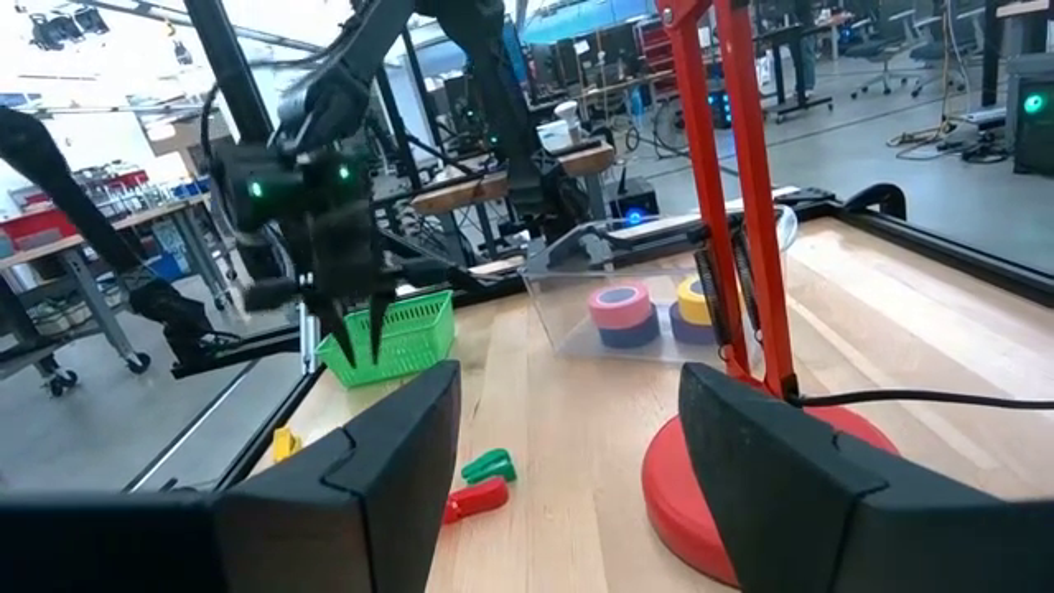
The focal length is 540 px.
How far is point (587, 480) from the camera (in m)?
0.38
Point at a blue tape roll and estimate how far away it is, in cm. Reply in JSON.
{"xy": [634, 336], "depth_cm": 49.7}
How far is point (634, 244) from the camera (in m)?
0.78
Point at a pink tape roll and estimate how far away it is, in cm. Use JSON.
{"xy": [620, 303], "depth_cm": 47.8}
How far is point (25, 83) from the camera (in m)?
4.12
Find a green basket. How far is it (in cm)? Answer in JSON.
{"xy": [430, 343], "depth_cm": 59.9}
